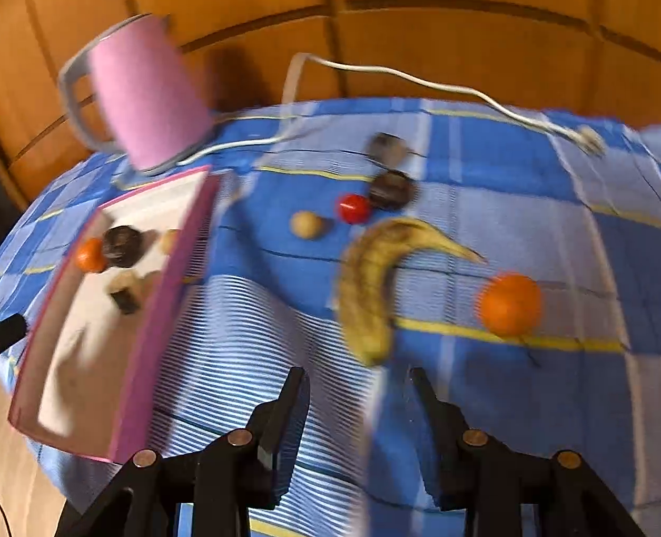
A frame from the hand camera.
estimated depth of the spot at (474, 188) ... 27.5 cm
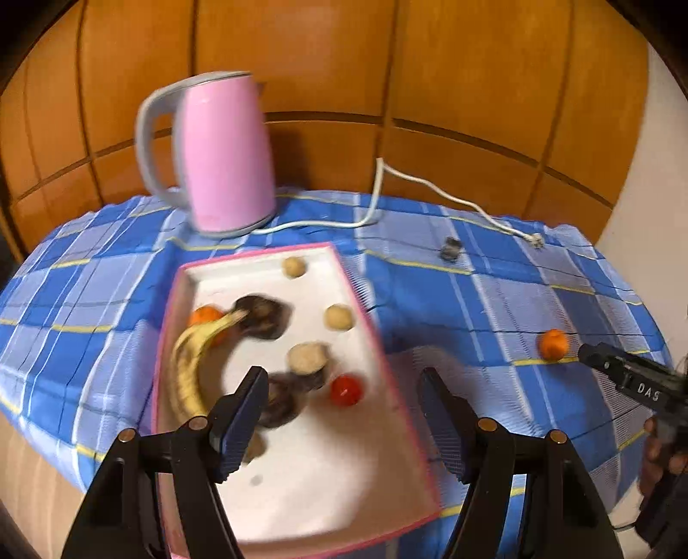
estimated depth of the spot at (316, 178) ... 50.0 cm
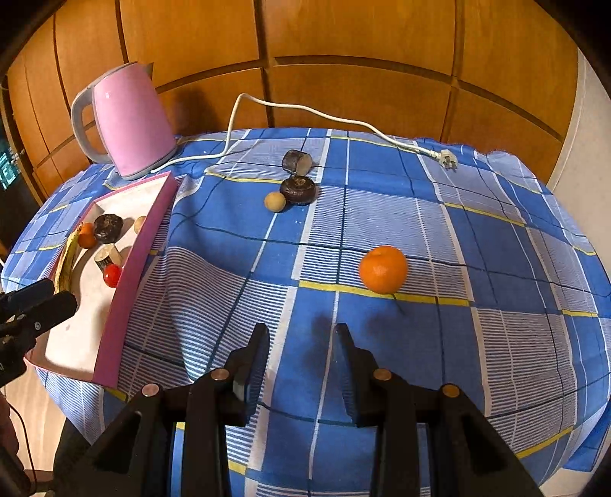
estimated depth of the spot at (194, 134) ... 48.6 cm
